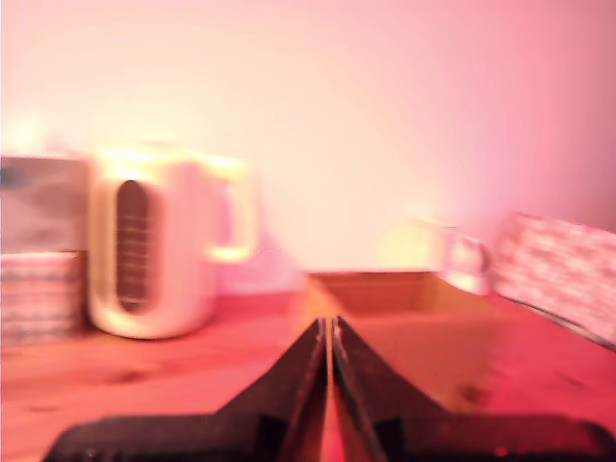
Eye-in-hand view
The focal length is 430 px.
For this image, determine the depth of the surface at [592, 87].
0.977 m
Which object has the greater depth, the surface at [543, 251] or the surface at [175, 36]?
The surface at [543, 251]
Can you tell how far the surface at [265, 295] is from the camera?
0.747 m
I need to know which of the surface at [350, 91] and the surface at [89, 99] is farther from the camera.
The surface at [350, 91]
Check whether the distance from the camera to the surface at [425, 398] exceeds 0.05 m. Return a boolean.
True
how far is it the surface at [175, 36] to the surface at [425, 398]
0.682 m
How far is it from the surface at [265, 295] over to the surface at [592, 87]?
0.865 m
